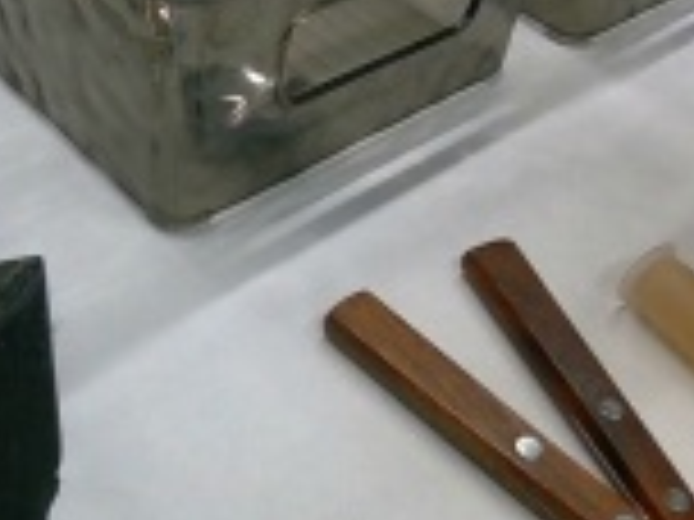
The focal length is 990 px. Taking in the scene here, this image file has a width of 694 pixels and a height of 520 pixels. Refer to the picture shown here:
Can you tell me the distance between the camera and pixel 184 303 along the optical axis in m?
0.262

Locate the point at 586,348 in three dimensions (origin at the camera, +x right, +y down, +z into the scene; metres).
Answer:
(0.062, 0.023, 0.255)

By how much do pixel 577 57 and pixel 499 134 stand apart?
0.063 m

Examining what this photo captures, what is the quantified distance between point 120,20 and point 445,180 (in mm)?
115

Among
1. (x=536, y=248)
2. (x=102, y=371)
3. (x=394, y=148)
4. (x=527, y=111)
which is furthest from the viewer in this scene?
(x=527, y=111)

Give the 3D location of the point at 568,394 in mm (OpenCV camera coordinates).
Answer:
(55, 33, 246)

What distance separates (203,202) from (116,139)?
29 millimetres

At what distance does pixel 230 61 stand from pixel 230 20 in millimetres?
13

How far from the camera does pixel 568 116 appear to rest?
344mm

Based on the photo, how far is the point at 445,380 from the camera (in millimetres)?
242

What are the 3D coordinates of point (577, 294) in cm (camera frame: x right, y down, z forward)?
(6.6, 1.0, 28.4)

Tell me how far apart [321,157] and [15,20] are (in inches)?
3.86

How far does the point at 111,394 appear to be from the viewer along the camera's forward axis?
0.785 ft

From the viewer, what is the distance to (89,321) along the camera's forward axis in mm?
254

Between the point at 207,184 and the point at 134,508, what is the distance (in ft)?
0.306

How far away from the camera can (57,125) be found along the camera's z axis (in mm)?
297

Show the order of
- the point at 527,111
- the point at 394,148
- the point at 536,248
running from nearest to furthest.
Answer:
the point at 536,248, the point at 394,148, the point at 527,111

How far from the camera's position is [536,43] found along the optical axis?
1.226 ft

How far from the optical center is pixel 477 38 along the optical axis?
0.328 meters

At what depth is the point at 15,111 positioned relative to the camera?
1.004ft

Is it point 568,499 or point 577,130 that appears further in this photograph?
point 577,130

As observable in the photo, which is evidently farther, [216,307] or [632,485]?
[216,307]

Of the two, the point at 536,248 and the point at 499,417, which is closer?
the point at 499,417
